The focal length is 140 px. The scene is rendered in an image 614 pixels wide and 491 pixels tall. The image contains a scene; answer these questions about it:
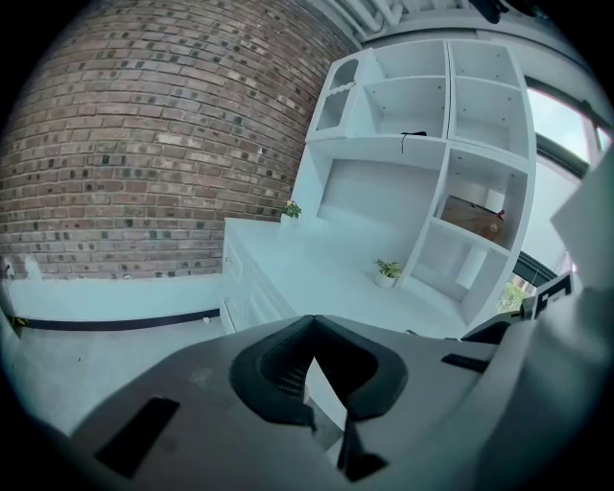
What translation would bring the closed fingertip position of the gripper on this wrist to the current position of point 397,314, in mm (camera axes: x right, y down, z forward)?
(199, 110, 186)

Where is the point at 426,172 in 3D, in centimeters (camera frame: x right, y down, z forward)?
(56.1, -35.6, 54.6)

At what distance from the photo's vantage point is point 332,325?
0.287 ft

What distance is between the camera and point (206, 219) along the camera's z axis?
0.68 metres

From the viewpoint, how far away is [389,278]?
0.39 m

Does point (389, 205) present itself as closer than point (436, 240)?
No

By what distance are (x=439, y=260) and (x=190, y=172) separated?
1.21 meters

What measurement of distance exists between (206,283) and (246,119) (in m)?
0.98

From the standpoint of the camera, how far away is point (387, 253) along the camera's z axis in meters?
0.73

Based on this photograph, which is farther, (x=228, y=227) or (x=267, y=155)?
(x=267, y=155)

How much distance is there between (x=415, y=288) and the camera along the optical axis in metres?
0.46

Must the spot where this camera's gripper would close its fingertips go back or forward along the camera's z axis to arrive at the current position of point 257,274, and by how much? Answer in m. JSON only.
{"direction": "forward", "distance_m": 0.249}

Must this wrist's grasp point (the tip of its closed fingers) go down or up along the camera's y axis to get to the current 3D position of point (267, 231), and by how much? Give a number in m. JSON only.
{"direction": "up", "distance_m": 0.116}

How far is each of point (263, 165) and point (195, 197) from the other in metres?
0.41

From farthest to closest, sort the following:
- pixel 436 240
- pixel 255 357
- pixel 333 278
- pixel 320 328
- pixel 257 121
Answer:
pixel 257 121
pixel 436 240
pixel 333 278
pixel 320 328
pixel 255 357

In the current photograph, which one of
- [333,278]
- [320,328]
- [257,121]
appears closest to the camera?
[320,328]

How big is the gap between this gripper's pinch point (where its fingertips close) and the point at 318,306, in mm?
170

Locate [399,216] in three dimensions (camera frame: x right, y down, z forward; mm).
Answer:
(458, -151, 670)

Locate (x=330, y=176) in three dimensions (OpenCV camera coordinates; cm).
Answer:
(14.4, -49.3, 97.6)

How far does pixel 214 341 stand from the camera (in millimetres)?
61

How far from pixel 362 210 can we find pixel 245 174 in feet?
2.32

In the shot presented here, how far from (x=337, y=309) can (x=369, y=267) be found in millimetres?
335

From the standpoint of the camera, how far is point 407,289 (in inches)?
17.11

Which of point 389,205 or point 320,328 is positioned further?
point 389,205

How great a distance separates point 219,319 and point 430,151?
146.4 centimetres

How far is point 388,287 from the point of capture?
0.41 m

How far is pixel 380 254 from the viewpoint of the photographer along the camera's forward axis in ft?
2.47
